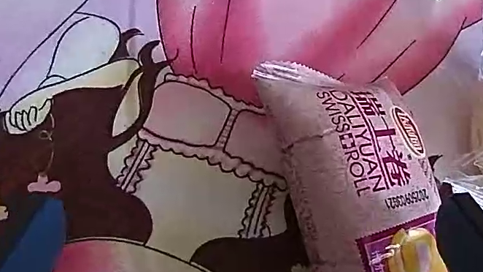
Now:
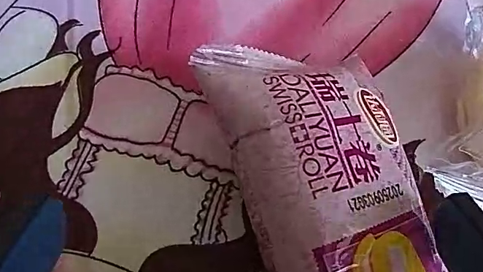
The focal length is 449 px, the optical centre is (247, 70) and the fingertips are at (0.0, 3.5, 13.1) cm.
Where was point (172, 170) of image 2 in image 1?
[222, 171]
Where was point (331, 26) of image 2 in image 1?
[364, 50]
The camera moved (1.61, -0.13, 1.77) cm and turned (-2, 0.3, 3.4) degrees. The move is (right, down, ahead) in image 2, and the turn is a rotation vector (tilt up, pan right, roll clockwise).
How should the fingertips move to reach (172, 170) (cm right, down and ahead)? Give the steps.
Match in image 1: (222, 171)
Lens distortion: small
Without the rotation = (222, 171) rotated by (2, -0.3, -3.4) degrees = (225, 156)
Parallax in x = 225 − 172 = 53 px
Pixels from centre = 225 − 247 = -22 px
Depth = (focal length × move right − pixels from centre × move ahead) ÷ parallax = (449 × 1.61 − (-22) × 1.77) ÷ 53 = (722.89 − (-38.94)) ÷ 53 = 761.83 ÷ 53 = 14.4 cm
Right of the camera = (x − centre x) × depth ÷ focal length = (172 − 247) × 14.4 ÷ 449 = -2.4 cm
Down from the camera = (y − centre y) × depth ÷ focal length = (170 − 70) × 14.4 ÷ 449 = 3.2 cm
From the fingertips = (right, down, depth) − fingertips = (-2.4, 3.2, 14.4) − (0.0, 3.5, 13.1) = (-2.4, -0.3, 1.3) cm
Between the fingers? maybe
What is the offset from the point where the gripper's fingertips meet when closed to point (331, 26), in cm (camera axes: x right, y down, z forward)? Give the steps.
Match in image 1: (364, 50)
Lens distortion: small
Without the rotation = (364, 50) rotated by (2, -0.3, -3.4) degrees = (360, 27)
Parallax in x = 360 − 331 = 29 px
Pixels from centre = 360 − 247 = 113 px
Depth = (focal length × move right − pixels from centre × move ahead) ÷ parallax = (449 × 1.61 − 113 × 1.77) ÷ 29 = (722.89 − 200.01) ÷ 29 = 522.88 ÷ 29 = 18.0 cm
Right of the camera = (x − centre x) × depth ÷ focal length = (331 − 247) × 18.0 ÷ 449 = 3.4 cm
Down from the camera = (y − centre y) × depth ÷ focal length = (26 − 70) × 18.0 ÷ 449 = -1.8 cm
From the fingertips = (right, down, depth) − fingertips = (3.4, -1.8, 18.0) − (0.0, 3.5, 13.1) = (3.4, -5.3, 4.9) cm
Between the fingers? no
